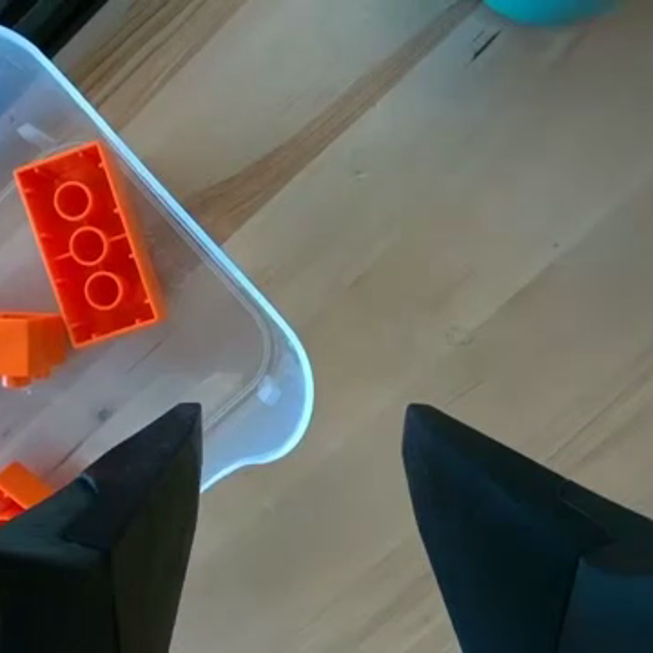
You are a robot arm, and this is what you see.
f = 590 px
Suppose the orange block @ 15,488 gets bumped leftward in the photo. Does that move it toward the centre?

no

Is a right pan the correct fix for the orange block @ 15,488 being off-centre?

no

